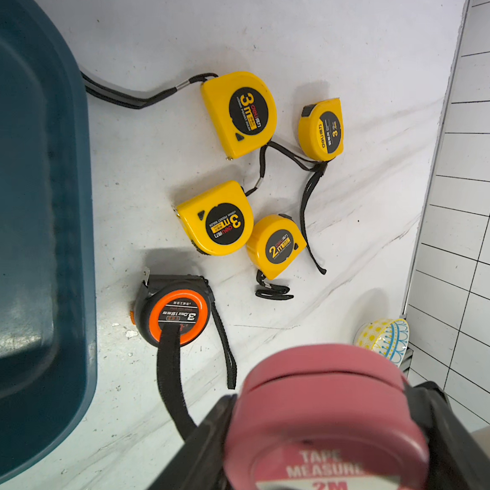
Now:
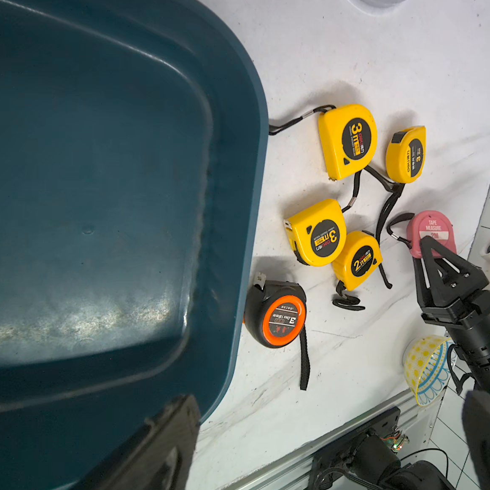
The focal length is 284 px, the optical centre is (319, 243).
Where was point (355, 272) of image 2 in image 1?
[273, 259]
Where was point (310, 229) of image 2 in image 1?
[202, 215]
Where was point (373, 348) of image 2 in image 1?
[316, 337]
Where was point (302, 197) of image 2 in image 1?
[197, 180]
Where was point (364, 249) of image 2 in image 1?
[280, 233]
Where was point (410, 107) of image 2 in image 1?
[323, 78]
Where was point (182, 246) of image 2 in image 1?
[33, 242]
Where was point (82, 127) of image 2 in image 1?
out of view
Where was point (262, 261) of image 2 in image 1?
[154, 254]
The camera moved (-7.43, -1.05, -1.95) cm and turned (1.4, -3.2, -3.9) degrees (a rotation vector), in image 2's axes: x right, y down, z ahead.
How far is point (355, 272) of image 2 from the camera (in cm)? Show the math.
Match in image 1: (273, 259)
Lens distortion: small
With the camera's turn undone = (273, 259) rotated by (-1.4, 3.2, 3.9) degrees = (288, 263)
Shift in x = 288 - 355 = -67 px
Pixels from centre = 288 - 319 = -31 px
Depth = (focal length × move right - pixels from centre × move ahead) / shift = (284 × (-7.43) - (-31) × (-1.95)) / (-67) = (-2110.12 - 60.45) / (-67) = -2170.57 / (-67) = 32.4 cm
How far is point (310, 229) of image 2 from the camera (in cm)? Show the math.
Match in image 1: (202, 215)
Lens distortion: small
With the camera's turn undone = (202, 215) rotated by (-1.4, 3.2, 3.9) degrees = (222, 215)
Shift in x = 222 - 310 = -88 px
Pixels from centre = 222 - 319 = -97 px
Depth = (focal length × move right - pixels from centre × move ahead) / shift = (284 × (-7.43) - (-97) × (-1.95)) / (-88) = (-2110.12 - 189.15) / (-88) = -2299.27 / (-88) = 26.1 cm
